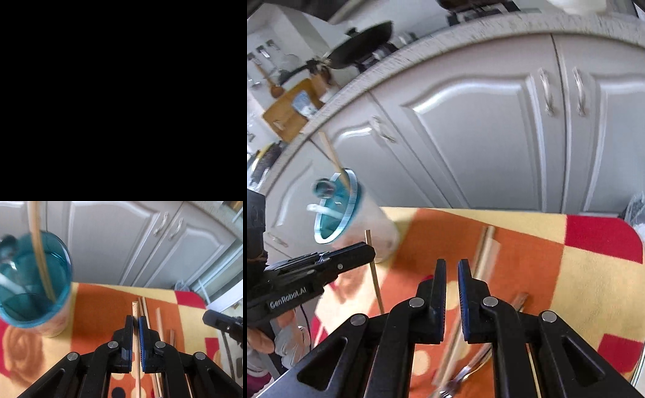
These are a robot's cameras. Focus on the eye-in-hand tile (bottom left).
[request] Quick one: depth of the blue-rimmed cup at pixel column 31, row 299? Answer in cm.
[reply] 17.0 cm
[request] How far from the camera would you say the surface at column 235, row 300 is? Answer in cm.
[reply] 52.1 cm
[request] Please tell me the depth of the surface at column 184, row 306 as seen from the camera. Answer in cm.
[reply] 34.0 cm
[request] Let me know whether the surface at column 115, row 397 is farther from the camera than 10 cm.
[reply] yes
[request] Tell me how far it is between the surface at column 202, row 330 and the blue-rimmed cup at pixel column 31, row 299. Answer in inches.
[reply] 16.3 in
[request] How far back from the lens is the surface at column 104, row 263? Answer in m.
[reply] 0.566 m
